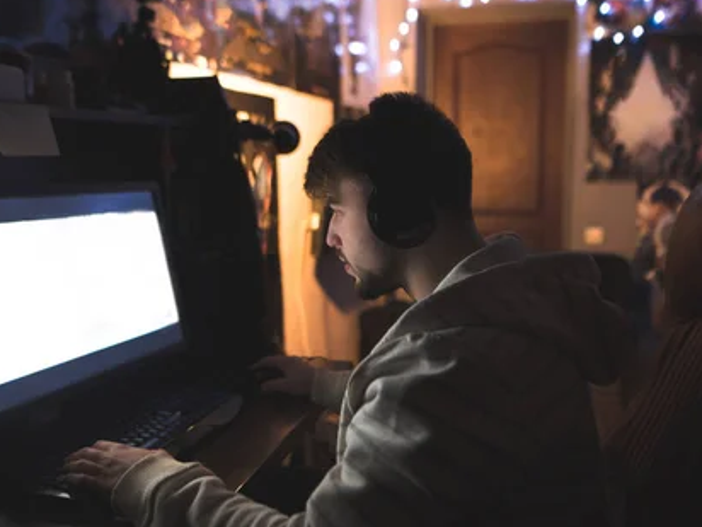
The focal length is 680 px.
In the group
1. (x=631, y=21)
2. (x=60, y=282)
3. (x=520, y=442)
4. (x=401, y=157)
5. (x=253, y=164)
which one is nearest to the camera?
(x=520, y=442)

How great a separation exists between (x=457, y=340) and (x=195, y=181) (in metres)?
0.97

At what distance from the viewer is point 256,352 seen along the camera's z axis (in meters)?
1.52

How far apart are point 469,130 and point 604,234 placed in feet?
2.95

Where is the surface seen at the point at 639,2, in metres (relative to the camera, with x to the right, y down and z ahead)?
(1.43, -1.29, 3.27)

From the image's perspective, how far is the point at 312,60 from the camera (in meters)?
2.72

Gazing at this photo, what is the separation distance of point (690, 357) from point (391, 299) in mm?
2226

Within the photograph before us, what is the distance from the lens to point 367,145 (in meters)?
0.88

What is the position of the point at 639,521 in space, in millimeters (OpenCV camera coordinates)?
(441, 392, 1030)

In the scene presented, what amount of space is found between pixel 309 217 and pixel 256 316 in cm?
125

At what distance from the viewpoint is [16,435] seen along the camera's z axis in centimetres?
108

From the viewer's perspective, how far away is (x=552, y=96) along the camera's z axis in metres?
3.57

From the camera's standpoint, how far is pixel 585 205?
137 inches

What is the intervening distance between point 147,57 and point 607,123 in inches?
104

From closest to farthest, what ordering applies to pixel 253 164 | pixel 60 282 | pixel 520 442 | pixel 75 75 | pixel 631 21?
pixel 520 442
pixel 60 282
pixel 75 75
pixel 253 164
pixel 631 21

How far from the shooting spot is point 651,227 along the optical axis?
3.40 meters

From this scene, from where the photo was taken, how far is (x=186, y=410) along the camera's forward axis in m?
1.12

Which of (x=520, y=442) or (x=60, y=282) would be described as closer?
(x=520, y=442)

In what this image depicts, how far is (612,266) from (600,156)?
26.0 inches

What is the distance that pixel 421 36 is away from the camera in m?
3.66

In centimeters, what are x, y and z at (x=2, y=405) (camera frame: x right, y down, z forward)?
(-47, 19, 94)

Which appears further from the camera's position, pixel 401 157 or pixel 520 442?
pixel 401 157

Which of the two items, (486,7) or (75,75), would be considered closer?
(75,75)
